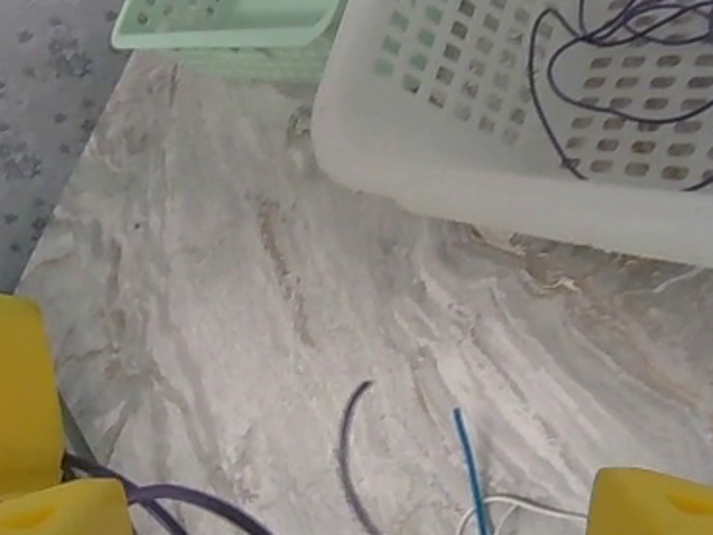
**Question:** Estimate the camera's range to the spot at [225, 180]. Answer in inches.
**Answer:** About 20.6 inches.

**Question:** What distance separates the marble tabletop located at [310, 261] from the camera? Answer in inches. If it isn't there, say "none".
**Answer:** About 17.1 inches.

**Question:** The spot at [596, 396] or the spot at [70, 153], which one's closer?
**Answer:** The spot at [596, 396].

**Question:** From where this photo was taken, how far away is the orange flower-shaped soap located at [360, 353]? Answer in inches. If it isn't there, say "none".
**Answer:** none

